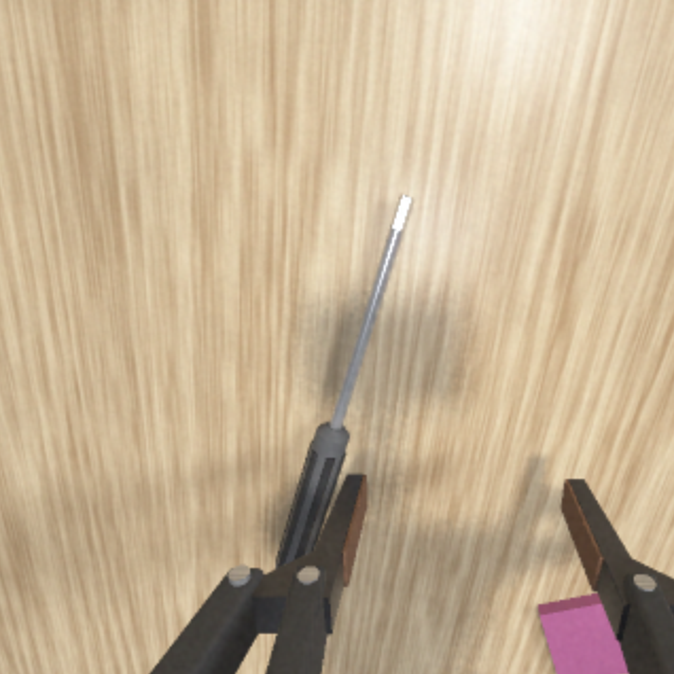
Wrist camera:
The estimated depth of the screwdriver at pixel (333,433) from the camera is 0.171 metres.
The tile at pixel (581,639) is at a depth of 0.180 metres.
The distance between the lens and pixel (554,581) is 0.181 metres.
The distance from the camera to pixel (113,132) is 0.169 metres.
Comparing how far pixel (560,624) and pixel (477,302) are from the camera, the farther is pixel (560,624).
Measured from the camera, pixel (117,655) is 0.249 metres away.
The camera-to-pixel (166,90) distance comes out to 0.162 metres.
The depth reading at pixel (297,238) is 0.165 metres.
